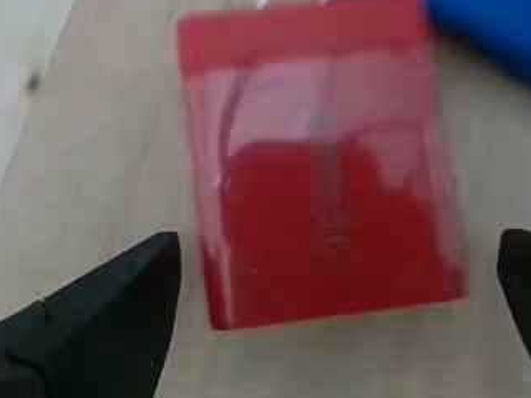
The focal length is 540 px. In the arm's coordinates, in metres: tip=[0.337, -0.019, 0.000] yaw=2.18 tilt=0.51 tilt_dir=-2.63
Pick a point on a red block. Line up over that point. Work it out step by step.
Red block: at (326, 150)
Going straight down, the gripper lands at: (337, 248)
Offset right in the picture ≈ -0.004 m
Offset up in the picture ≈ 0.019 m
Picture right, in the arm's axes = (cos(yaw), sin(yaw)) = (cos(2.18), sin(2.18)) = (-0.572, 0.820)
Picture up, in the arm's axes = (-sin(yaw), cos(yaw)) = (-0.820, -0.572)
Move = offset right × picture right + offset up × picture up = -0.004 × (-0.572, 0.820) + 0.019 × (-0.820, -0.572) = (-0.013, -0.014) m
New position = tip + move = (0.337, -0.019) + (-0.013, -0.014) = (0.324, -0.033) m
Distance to move = √((-0.013)² + (-0.014)²) = 0.019 m
Lined up to begin with (within 0.02 m)? 0.019 < 0.02, so yes
